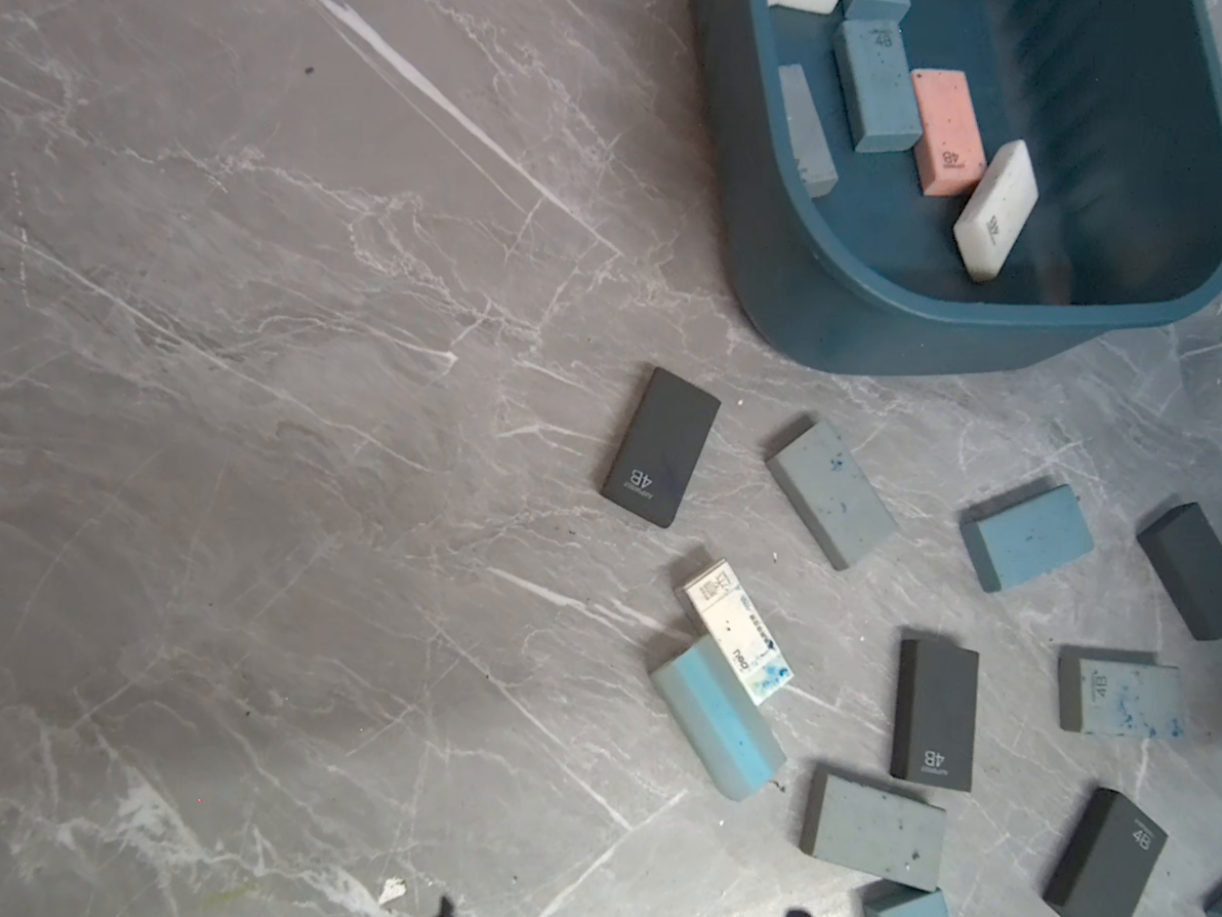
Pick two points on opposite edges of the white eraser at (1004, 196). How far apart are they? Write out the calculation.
Actual span ≈ 4.9 cm
Edges: (966, 268), (1028, 154)
Span in the image = sqrt((1028 - 966)^2 + (268 - 154)^2) = 130 px
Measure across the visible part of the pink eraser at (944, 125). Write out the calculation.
Actual span ≈ 4.8 cm
Edges: (933, 70), (958, 194)
Span in the image = sqrt((958 - 933)^2 + (194 - 70)^2) = 126 px
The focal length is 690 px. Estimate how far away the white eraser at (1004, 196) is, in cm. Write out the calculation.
Depth = focal length * actual span / span in the image = 690 * 4.9 / 130 = 26.0 cm
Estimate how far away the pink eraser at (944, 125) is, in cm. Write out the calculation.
Depth = focal length * actual span / span in the image = 690 * 4.8 / 126 = 26.3 cm
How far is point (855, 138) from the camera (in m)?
0.27
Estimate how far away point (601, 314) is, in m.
0.24
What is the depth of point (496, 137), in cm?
24.0
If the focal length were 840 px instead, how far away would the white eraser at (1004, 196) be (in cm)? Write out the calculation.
Depth = focal length * actual span / span in the image = 840 * 4.9 / 130 = 31.7 cm
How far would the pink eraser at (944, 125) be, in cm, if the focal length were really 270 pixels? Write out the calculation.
Depth = focal length * actual span / span in the image = 270 * 4.8 / 126 = 10.3 cm
